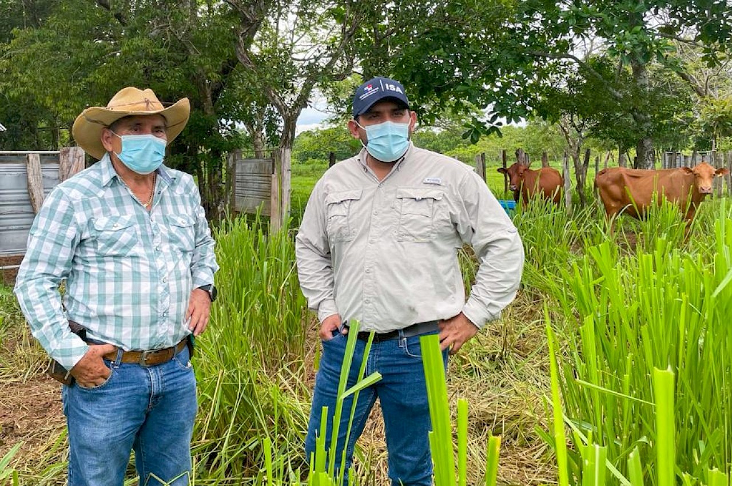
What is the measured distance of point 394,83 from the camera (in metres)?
2.00

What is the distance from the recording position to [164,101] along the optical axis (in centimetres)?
966

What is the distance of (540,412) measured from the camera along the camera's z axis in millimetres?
2859

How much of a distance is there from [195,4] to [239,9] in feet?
2.27

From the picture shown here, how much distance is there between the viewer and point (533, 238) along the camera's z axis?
4586 mm

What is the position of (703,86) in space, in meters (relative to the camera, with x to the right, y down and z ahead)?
(9.76, -4.52, 17.36)

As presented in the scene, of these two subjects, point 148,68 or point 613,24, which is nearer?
point 613,24

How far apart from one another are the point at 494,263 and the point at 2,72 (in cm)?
1131

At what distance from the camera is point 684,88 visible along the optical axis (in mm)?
13562

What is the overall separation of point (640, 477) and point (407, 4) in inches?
298

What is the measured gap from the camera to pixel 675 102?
7633 mm

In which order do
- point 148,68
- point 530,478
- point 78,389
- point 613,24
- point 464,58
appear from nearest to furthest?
point 78,389
point 530,478
point 613,24
point 464,58
point 148,68

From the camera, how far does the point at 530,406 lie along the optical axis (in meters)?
2.03

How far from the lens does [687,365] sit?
1.01m

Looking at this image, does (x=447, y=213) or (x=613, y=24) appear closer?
(x=447, y=213)

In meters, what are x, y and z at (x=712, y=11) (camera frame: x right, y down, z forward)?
(3.33, -2.22, 5.77)

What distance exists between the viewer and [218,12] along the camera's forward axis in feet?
27.3

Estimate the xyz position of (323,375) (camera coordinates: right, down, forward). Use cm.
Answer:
(-14, 43, 197)

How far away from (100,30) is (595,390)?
895 cm

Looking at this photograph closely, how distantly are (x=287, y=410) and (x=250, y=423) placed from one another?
17cm

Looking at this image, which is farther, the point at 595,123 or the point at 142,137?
the point at 595,123

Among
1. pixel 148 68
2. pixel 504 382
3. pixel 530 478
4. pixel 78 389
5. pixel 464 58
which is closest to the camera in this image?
pixel 78 389

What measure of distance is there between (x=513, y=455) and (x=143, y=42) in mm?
6590
